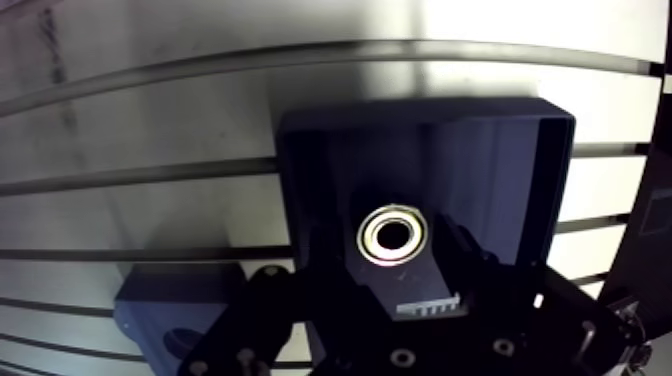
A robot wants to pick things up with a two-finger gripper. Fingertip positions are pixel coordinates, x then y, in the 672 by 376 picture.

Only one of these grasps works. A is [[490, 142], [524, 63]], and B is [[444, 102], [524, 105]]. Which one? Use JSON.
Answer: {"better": "A", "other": "too_narrow"}

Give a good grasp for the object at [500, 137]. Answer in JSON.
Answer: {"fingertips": [[442, 164], [518, 44]]}

